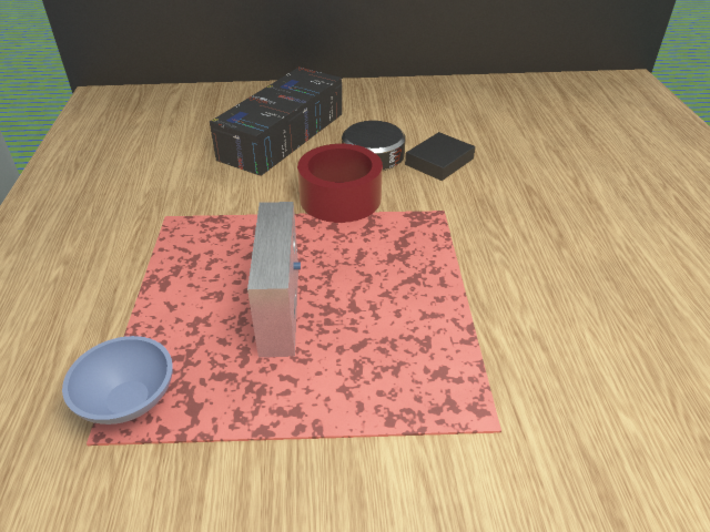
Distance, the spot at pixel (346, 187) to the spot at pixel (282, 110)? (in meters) ~0.193m
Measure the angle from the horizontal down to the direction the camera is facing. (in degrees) ~41 deg
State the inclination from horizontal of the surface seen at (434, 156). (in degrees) ~1 deg
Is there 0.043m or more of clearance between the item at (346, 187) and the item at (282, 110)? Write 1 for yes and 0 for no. 1
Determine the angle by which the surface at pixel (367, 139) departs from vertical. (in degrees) ~90 deg
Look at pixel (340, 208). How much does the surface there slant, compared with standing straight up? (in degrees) ~0 deg
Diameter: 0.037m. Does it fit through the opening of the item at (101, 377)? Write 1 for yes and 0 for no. 1
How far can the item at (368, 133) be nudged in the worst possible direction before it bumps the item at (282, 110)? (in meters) ~0.059m
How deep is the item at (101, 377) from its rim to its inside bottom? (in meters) ~0.029m
